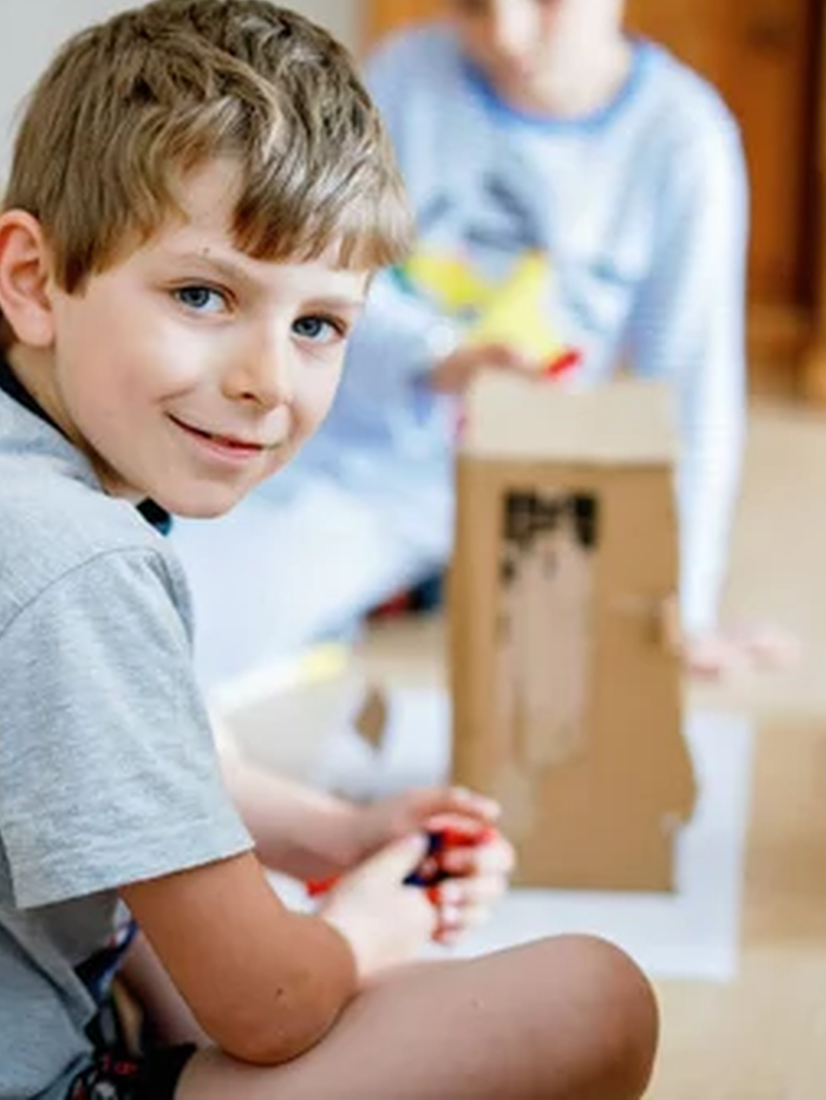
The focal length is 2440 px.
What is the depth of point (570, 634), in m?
1.621
